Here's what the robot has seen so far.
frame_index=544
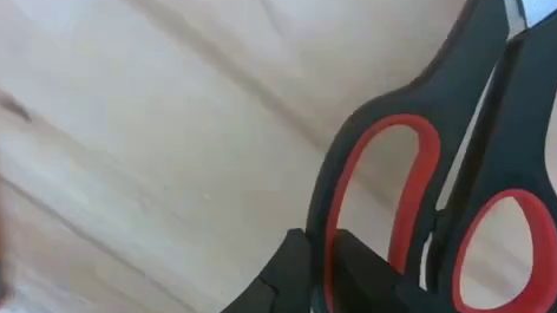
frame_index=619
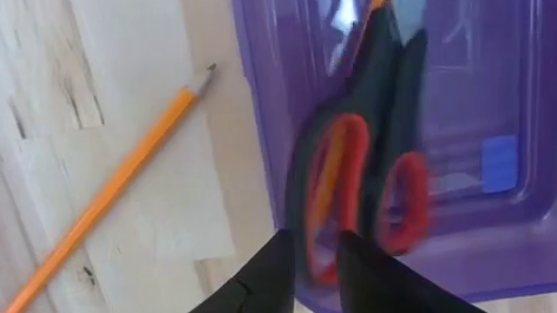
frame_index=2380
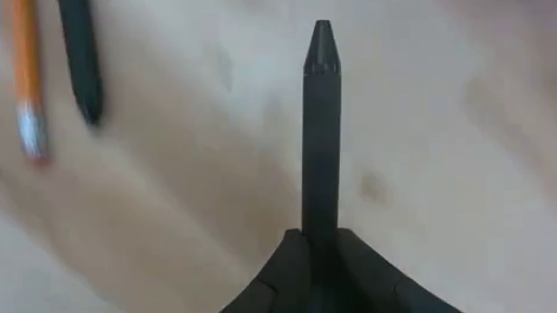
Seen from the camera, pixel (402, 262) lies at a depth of 6 inches.
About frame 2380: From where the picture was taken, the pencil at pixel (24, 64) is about 5 inches away.
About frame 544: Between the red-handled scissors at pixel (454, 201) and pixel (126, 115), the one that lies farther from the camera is pixel (126, 115).
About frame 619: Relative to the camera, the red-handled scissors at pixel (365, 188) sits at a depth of 6 inches.
